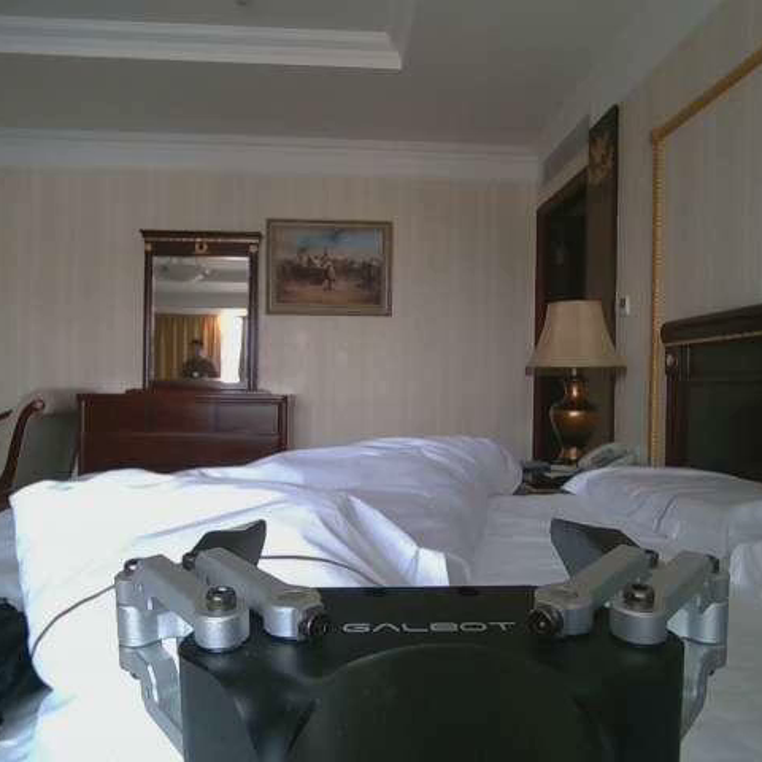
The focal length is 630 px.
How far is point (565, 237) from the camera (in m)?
3.802
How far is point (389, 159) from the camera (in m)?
3.940
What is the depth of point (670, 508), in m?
1.565
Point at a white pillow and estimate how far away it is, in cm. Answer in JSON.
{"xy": [710, 511], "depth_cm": 143.1}
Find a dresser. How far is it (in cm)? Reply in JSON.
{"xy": [156, 429], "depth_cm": 341.6}
